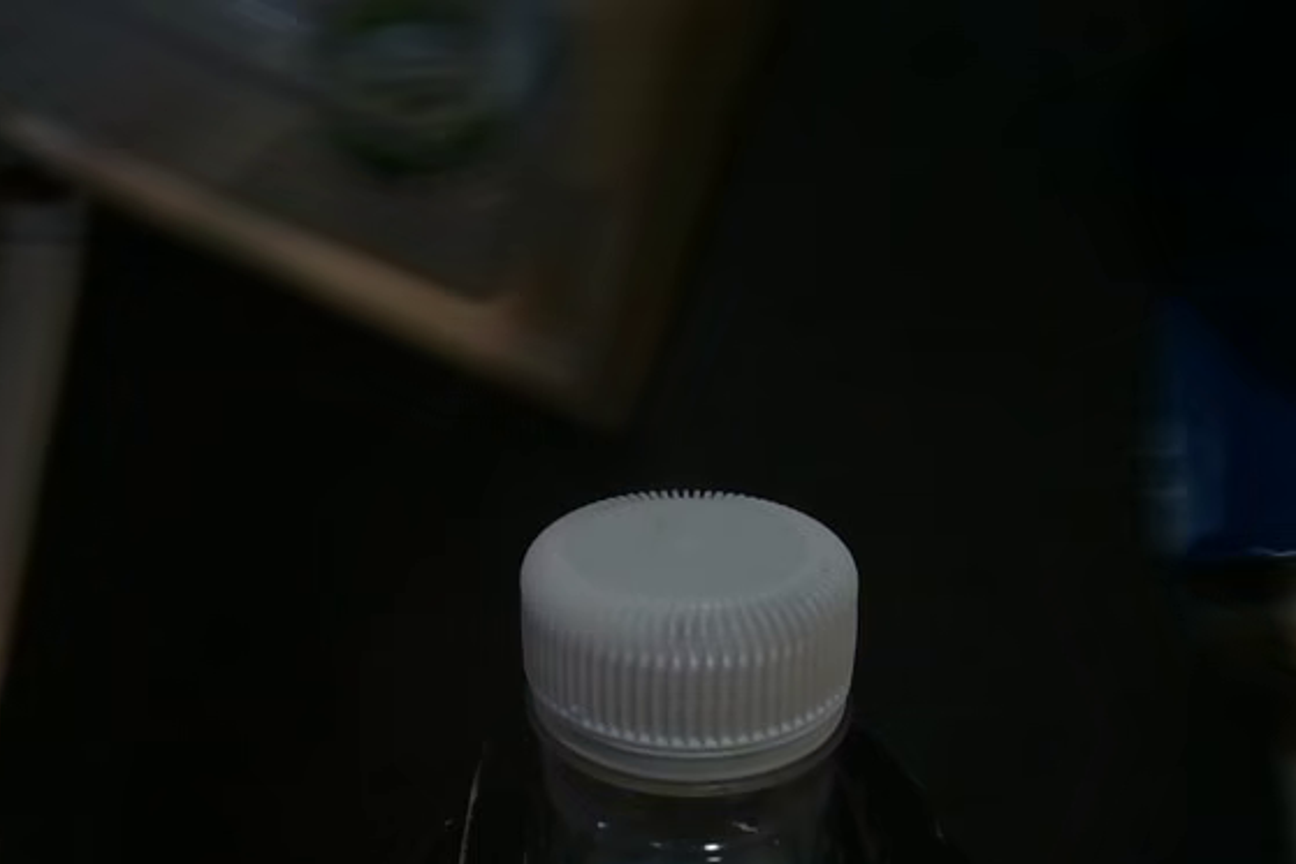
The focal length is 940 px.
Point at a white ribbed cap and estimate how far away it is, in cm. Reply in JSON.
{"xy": [689, 619], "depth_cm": 6.8}
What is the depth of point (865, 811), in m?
0.078
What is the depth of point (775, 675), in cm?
7.0
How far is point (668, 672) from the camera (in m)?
0.068
